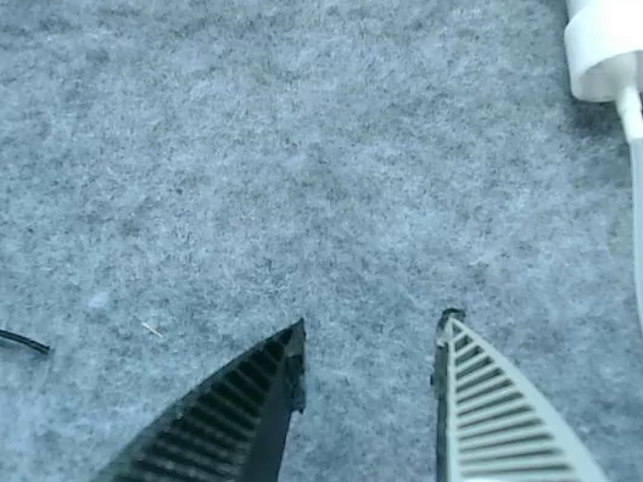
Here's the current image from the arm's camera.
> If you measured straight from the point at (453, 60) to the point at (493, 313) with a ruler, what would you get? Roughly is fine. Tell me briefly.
I get 69 millimeters.
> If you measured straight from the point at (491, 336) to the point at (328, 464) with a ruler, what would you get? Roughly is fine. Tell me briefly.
I get 49 millimeters.
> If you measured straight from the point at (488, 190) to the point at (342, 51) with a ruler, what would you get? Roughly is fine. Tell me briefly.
I get 56 millimeters.
